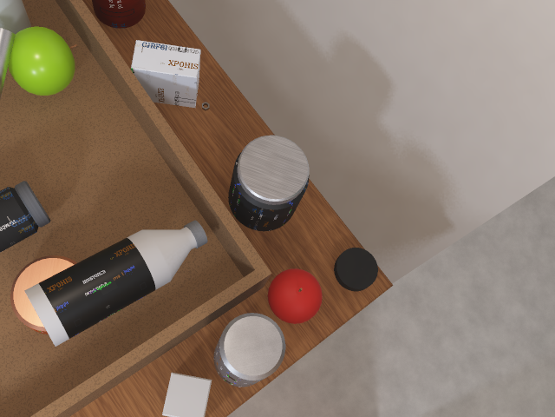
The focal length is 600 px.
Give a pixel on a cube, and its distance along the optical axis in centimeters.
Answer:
(186, 396), 64.6 centimeters

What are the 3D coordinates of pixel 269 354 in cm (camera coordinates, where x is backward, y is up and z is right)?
(-59.7, -14.4, -0.8)

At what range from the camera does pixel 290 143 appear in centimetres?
69.4

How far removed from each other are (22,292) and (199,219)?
0.716 feet

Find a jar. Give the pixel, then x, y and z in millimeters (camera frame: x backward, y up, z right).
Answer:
[268, 182], at (-673, 28, -10)

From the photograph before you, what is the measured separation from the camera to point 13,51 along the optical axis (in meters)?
0.713

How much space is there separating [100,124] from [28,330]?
26.9 cm

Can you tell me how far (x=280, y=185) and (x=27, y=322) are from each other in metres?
0.312

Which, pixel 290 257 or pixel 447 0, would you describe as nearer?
pixel 447 0

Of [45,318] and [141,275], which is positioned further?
[141,275]

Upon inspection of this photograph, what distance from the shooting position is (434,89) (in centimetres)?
75.5

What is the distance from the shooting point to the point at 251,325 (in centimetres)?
60.4

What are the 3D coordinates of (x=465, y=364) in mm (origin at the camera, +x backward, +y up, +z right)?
(-1407, -362, 437)

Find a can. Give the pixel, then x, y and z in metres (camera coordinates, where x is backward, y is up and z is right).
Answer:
(249, 349), at (-0.596, -0.139, -0.028)

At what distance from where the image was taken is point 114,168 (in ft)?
2.502

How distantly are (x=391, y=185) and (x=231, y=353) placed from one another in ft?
1.573

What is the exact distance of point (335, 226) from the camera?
0.785 meters

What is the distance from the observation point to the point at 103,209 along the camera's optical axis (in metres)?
0.743

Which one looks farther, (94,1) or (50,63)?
(94,1)

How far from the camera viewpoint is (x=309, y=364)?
1353mm
